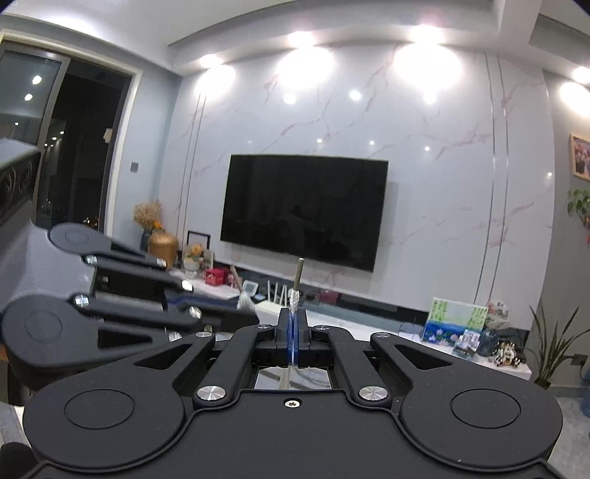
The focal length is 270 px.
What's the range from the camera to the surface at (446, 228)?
1.537 meters
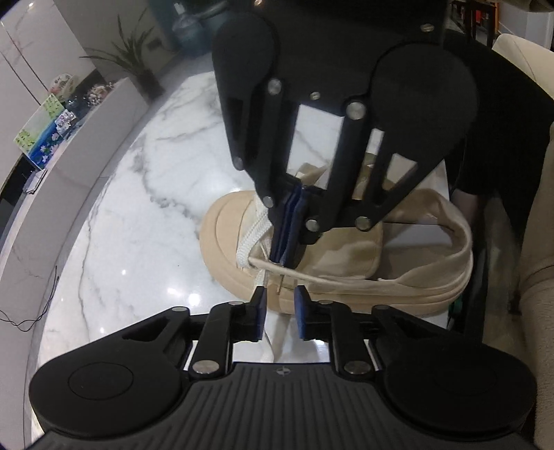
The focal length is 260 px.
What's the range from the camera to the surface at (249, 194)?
0.233 meters
